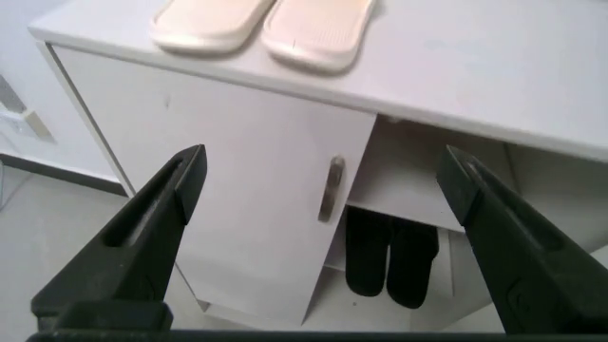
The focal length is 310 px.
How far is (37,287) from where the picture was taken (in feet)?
2.597

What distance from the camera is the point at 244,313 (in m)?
0.746

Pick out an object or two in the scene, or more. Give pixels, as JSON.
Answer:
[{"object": "shelf", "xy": [408, 205]}, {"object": "handle", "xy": [331, 188]}]

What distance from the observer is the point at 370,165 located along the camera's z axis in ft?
1.493

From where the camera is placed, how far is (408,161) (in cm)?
46.3

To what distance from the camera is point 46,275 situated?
2.655 feet
